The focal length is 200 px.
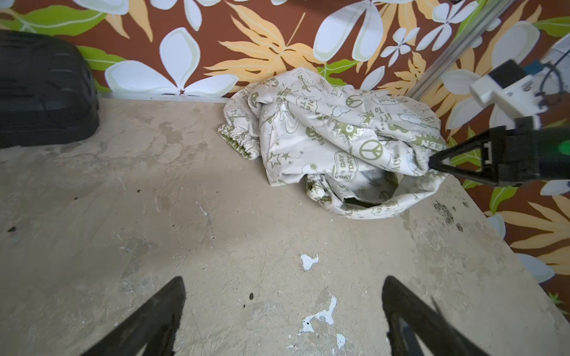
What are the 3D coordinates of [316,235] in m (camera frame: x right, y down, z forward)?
(0.054, 0.091, 0.326)

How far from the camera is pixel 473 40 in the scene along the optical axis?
55.2 centimetres

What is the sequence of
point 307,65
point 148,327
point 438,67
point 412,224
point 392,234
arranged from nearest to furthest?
point 148,327 < point 392,234 < point 412,224 < point 307,65 < point 438,67

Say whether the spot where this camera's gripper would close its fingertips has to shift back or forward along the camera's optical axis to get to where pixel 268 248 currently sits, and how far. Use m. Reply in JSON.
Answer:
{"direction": "forward", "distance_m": 0.194}

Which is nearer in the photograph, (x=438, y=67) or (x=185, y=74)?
(x=185, y=74)

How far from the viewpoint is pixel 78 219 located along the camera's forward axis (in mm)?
233

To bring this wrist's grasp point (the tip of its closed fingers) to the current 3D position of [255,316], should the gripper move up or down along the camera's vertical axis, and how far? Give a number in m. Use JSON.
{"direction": "down", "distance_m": 0.109}

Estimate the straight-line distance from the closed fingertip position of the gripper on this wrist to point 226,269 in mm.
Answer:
189

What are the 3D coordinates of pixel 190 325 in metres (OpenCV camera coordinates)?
(-0.102, 0.154, 0.218)

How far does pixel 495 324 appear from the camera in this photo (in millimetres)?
355

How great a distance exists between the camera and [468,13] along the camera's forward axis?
506 millimetres

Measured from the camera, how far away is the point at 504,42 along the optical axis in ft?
1.658

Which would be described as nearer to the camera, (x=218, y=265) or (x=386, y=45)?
(x=218, y=265)

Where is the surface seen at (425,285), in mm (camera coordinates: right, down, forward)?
(247, 180, 347)

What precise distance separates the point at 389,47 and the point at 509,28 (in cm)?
29.9

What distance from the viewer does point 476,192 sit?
23.21 inches

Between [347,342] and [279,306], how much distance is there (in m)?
0.101

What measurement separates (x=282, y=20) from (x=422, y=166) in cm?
34.0

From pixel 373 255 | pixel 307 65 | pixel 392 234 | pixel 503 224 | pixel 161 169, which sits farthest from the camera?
pixel 503 224

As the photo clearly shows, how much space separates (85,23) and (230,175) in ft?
0.928

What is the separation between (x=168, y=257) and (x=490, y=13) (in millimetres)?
862

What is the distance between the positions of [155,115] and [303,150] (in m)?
0.259

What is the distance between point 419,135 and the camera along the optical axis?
0.983 feet

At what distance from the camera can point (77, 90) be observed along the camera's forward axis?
248 millimetres

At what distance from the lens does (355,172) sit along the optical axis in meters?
0.342

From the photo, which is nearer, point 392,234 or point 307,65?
point 392,234

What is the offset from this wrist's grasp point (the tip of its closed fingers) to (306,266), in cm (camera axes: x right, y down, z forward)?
(3.4, 7.5, 20.0)
